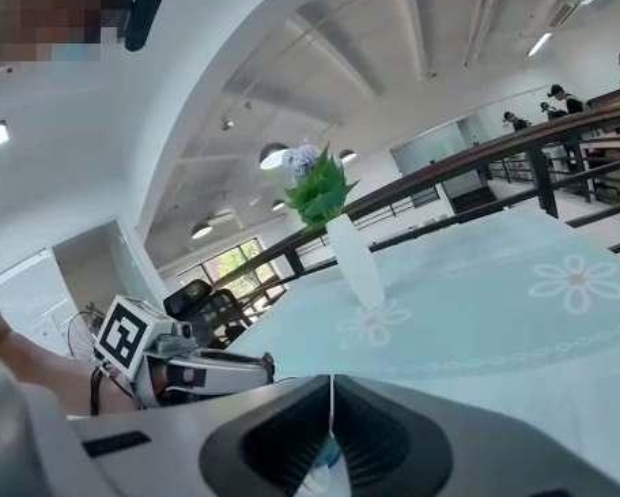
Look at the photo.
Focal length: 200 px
Would the spot at pixel (333, 366) be farther from the viewpoint than the spot at pixel (196, 350)?
=> Yes.
What's the range from the camera to the spot at pixel (167, 245), in feet?
=> 15.3
Say whether the spot at pixel (254, 138) sits closer to the lens than the spot at pixel (332, 330) does.
=> No.
